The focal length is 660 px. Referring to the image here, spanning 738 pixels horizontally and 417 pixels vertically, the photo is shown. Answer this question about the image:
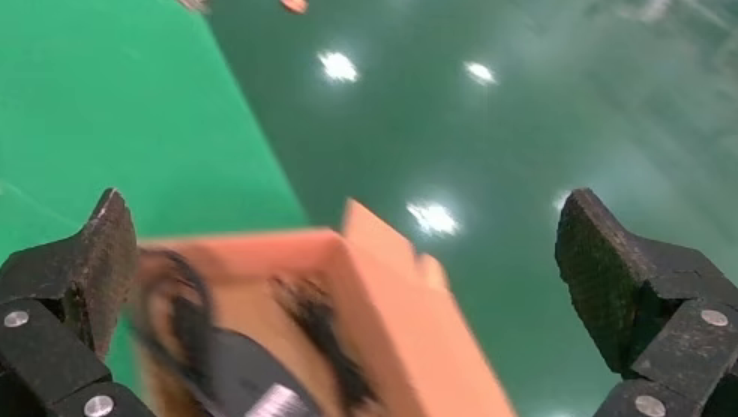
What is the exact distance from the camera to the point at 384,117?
2116 mm

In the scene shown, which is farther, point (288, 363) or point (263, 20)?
point (263, 20)

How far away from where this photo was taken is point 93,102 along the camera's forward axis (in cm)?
60.8

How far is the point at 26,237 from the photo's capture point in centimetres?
48.2

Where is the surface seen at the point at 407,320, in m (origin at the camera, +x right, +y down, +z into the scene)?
(0.030, 0.094, 0.566)

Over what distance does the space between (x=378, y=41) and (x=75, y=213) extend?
2047mm

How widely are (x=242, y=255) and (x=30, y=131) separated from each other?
0.747 ft

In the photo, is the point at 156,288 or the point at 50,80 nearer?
the point at 156,288

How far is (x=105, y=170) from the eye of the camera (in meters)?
0.56

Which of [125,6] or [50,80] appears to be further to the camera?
[125,6]

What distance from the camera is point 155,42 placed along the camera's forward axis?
716 mm

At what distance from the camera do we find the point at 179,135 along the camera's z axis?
2.072 feet

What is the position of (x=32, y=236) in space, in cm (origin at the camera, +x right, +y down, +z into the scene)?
(-26.1, 2.2, 48.5)

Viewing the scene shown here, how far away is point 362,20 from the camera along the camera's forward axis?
2.53 meters

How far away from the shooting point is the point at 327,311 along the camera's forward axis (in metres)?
0.56

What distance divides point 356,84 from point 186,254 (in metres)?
1.80

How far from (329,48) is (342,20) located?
0.21m

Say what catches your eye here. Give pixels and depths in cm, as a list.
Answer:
- mouse (255, 393): 45.6 cm
